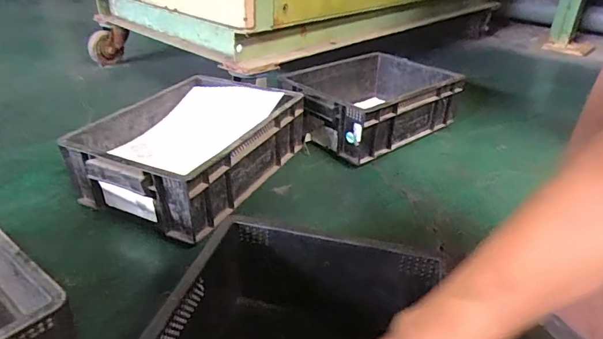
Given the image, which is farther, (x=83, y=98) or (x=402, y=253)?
(x=83, y=98)

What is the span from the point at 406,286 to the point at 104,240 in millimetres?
429

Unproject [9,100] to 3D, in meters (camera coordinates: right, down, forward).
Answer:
(-0.719, -0.170, 1.095)

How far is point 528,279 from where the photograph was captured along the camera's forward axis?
0.270m

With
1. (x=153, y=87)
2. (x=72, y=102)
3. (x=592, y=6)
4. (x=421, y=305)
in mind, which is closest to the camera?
(x=421, y=305)

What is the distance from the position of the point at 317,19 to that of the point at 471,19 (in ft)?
2.939

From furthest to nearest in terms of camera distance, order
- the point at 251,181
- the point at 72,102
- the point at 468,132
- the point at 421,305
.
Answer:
1. the point at 72,102
2. the point at 468,132
3. the point at 251,181
4. the point at 421,305

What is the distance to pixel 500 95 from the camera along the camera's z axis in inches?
48.97

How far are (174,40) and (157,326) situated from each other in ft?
2.569

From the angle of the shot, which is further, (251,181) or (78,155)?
(251,181)

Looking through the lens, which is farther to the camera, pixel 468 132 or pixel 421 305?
pixel 468 132

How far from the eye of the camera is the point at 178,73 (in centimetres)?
134.0

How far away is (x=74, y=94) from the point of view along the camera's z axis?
1163 millimetres

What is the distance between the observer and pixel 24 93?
3.606ft

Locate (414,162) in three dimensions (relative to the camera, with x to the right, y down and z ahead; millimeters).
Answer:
(218, -14, 860)

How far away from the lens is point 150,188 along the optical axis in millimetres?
589

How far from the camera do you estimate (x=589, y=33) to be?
1712 millimetres

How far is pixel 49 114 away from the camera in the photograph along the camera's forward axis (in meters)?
1.147

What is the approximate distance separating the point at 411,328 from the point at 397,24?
1.135m

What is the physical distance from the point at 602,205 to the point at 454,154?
2.122 ft

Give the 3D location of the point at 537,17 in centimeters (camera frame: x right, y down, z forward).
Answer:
(100.1, -64.4, 188.7)

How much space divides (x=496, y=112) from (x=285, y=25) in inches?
22.48

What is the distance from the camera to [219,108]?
0.842 metres
